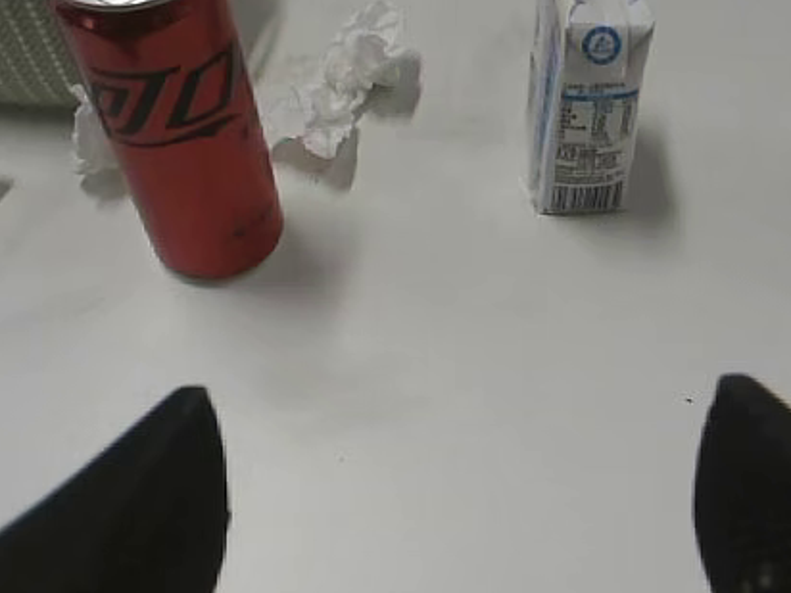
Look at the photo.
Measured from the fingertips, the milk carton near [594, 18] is 25 cm away.
